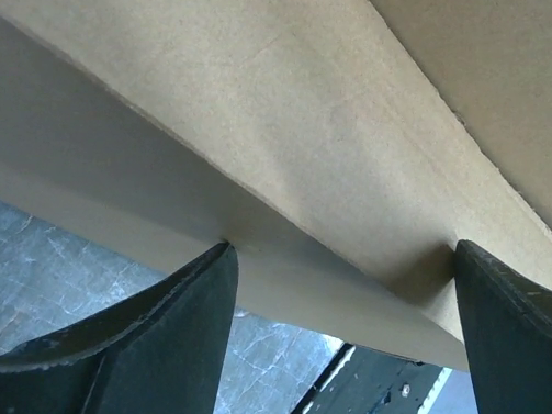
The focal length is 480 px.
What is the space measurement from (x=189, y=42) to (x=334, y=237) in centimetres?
5.7

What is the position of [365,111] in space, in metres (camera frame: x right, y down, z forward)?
(0.025, -0.026, 0.127)

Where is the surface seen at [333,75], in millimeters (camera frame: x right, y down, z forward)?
(15, -34, 120)

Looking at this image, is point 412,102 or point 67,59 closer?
point 67,59

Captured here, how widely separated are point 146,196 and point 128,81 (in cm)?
5.1

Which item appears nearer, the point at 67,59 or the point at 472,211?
the point at 67,59

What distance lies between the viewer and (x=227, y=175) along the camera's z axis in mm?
107

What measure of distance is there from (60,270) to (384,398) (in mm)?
281

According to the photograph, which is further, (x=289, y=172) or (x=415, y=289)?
(x=415, y=289)

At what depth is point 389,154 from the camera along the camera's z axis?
0.131 meters

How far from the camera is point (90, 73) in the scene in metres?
0.092

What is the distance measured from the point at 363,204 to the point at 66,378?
0.083 meters

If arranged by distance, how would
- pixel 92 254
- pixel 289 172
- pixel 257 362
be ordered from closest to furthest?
pixel 289 172
pixel 92 254
pixel 257 362

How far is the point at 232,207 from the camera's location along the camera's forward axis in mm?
123

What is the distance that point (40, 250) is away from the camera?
0.248 meters

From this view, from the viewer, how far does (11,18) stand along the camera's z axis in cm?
8.6

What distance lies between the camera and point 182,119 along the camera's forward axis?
0.330 feet

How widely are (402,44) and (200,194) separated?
7.4 cm

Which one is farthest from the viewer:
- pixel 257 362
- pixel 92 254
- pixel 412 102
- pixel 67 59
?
pixel 257 362

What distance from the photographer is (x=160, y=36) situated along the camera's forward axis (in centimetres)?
9.8

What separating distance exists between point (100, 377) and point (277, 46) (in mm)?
77

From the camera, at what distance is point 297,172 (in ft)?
0.377

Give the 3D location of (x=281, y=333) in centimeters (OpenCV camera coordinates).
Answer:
(0.5, 8.8, 33.8)
